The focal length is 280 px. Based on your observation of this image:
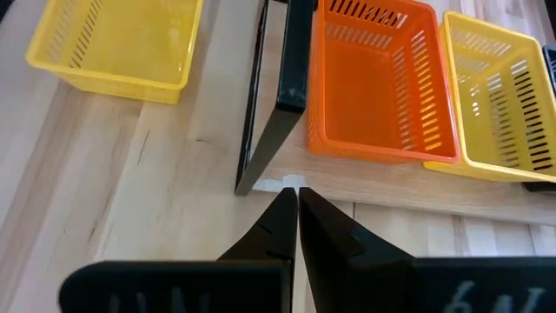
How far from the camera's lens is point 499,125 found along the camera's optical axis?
289mm

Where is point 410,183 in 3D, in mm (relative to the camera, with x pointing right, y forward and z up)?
(123, 259, -25)

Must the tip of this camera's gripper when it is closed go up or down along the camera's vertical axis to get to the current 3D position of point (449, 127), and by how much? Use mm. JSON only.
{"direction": "up", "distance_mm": 41}

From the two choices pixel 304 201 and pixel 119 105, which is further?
pixel 119 105

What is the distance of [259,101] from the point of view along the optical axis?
0.25 m

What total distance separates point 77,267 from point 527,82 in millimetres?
433

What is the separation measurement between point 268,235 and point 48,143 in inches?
10.21

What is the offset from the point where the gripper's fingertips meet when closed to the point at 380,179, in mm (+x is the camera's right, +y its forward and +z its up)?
(83, 144, -2)

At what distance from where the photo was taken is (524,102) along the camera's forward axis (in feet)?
0.89

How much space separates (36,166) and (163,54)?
0.494 feet

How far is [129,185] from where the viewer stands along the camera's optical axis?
0.800 ft

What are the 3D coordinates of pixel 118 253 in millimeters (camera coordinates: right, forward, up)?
(-127, 226, -78)

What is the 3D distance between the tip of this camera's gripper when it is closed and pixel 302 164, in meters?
0.13

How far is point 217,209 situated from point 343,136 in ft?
0.43

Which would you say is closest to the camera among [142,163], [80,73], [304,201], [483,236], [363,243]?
[363,243]

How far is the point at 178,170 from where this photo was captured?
257mm

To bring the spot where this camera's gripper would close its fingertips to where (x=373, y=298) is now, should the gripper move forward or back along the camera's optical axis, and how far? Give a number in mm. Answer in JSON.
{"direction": "back", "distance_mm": 63}

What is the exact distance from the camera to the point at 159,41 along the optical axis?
29.1cm

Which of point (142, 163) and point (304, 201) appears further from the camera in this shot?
point (142, 163)

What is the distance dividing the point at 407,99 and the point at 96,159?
0.940 ft

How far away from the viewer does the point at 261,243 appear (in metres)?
0.06

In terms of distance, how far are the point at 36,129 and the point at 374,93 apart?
30.8 centimetres

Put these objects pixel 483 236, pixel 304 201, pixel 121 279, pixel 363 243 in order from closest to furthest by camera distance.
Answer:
pixel 121 279, pixel 363 243, pixel 304 201, pixel 483 236

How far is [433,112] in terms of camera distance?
23.4 cm

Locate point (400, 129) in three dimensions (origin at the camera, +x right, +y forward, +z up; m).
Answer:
(0.118, 0.266, 0.025)

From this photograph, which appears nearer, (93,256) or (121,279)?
(121,279)

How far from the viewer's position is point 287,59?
105mm
